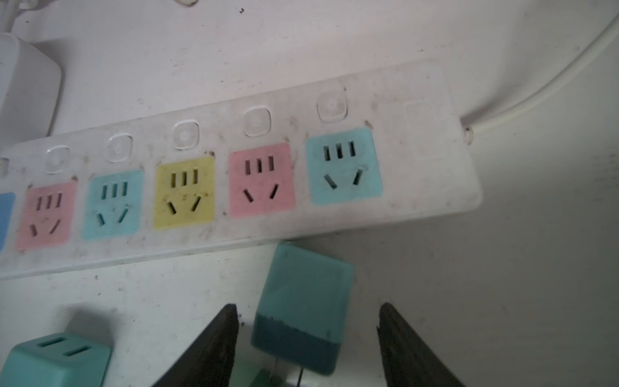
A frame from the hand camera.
Starting at the gripper's fingertips, how far do you go along each camera axis (x forward, y left, z up) to get to the white power strip? Answer in cm as x, y, z.
Answer: [1.1, -6.1, 7.3]
If the gripper had to move its fingertip point to the teal plug, what x, y, z displacement in cm along the camera axes (x forward, y left, z up) would that be?
Answer: [0.6, 0.1, -0.1]
